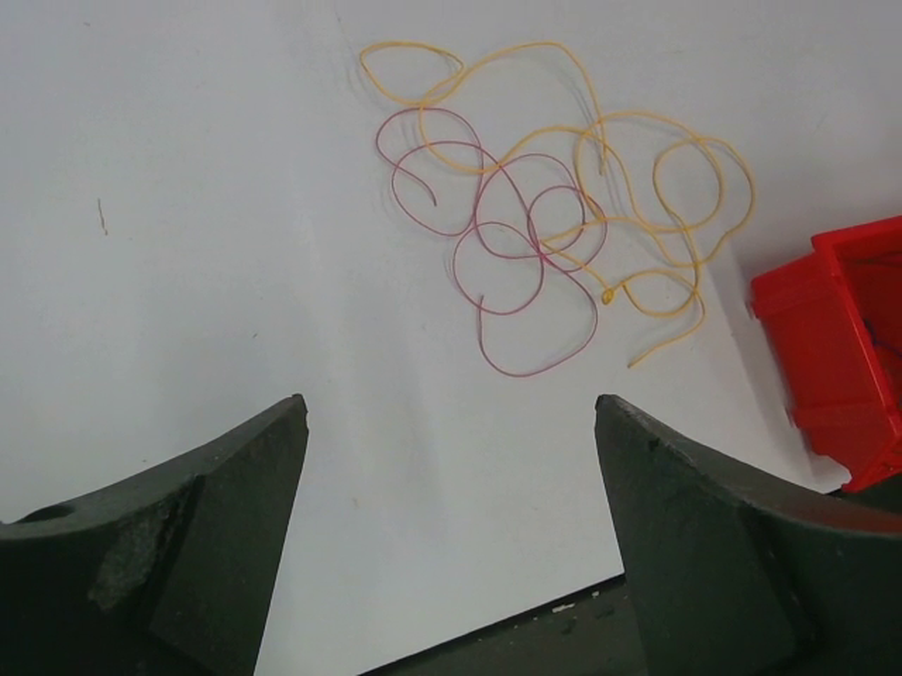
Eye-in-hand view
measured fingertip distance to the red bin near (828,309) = 35 cm
